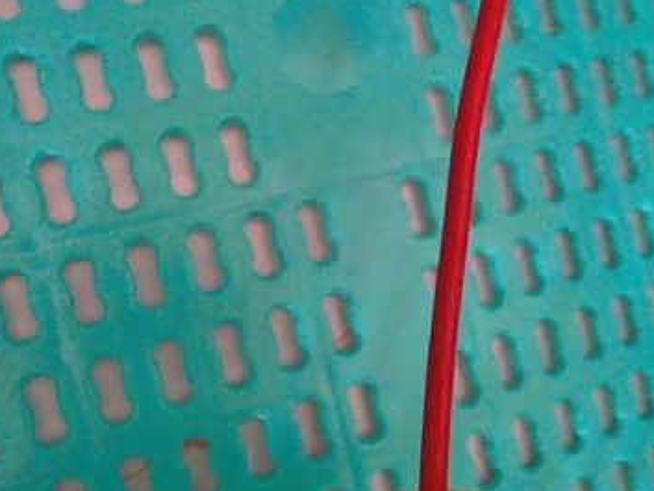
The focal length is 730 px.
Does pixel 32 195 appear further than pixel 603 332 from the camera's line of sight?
No

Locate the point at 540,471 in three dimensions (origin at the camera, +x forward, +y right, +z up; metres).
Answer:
(0.127, 0.038, -0.041)

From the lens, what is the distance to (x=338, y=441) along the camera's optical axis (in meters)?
0.119

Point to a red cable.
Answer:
[458, 225]

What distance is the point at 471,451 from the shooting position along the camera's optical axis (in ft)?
0.407

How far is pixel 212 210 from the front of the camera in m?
0.116

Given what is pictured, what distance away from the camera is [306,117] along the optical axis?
0.121m

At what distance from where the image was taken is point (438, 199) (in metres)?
0.126

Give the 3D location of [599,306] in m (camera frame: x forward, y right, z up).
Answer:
(0.132, 0.051, -0.011)

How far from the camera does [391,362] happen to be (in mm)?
122

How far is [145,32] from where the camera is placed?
4.56 inches

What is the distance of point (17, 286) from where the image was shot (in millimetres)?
109

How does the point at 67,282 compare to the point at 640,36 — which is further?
the point at 640,36

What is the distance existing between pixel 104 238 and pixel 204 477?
39mm

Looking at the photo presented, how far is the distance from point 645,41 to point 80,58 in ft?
0.337

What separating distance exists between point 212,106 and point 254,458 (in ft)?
0.181

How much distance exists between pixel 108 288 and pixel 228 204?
0.022 meters

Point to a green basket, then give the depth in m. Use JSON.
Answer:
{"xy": [106, 188], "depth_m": 0.113}
